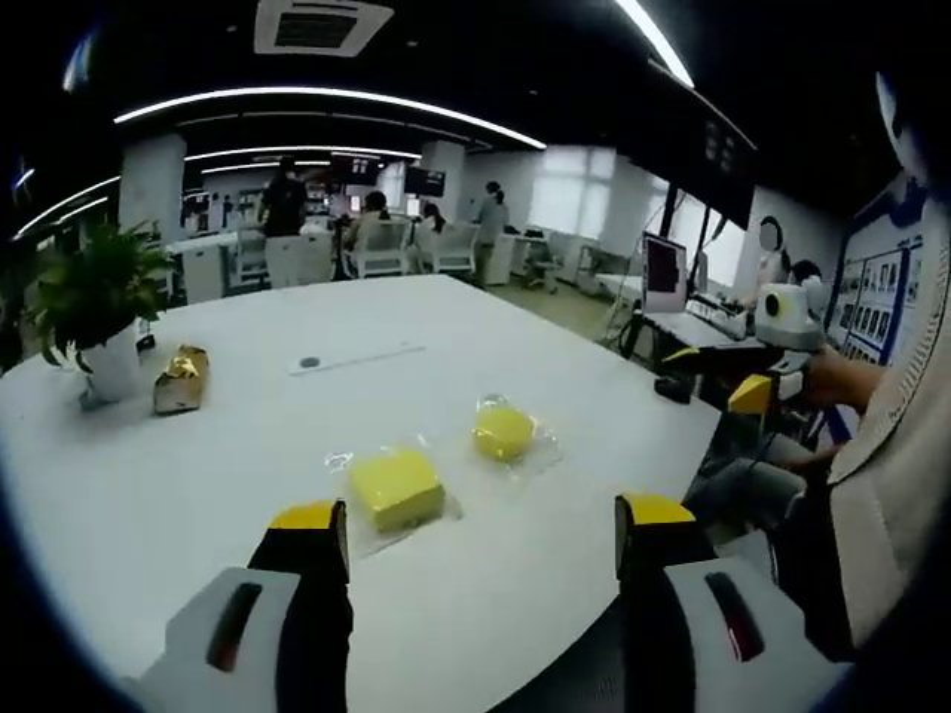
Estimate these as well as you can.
Planning a pinch grasp: is the rounder yellow silicone block seen at (502, 430) narrower than the 30mm finger gap?
Answer: no
What's the distance from my viewpoint to the square yellow silicone block seen at (397, 486)?
Answer: ~293mm
